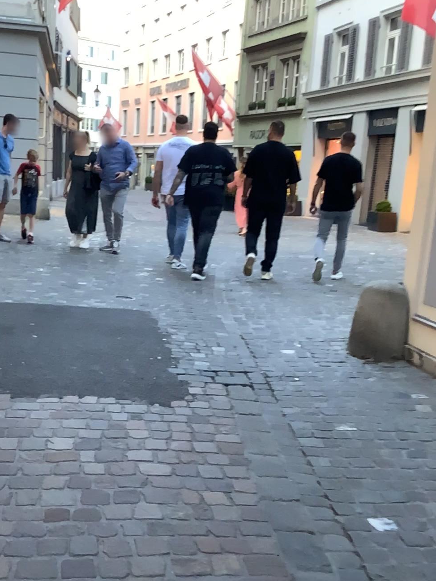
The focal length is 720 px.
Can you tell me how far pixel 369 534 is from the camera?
2461mm

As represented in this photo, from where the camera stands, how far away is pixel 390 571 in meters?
2.24

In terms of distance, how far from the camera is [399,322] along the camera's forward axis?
4.71m

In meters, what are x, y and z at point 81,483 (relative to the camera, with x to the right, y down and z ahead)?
(-0.51, 0.72, 2.61)

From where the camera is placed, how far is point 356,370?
4.39 meters

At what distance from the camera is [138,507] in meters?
2.47

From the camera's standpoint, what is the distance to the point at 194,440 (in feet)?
10.3

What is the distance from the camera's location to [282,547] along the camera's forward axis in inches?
91.7

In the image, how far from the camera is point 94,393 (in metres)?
3.63

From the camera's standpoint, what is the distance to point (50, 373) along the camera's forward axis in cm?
386

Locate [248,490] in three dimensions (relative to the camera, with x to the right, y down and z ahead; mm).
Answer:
(117, 762, 2711)
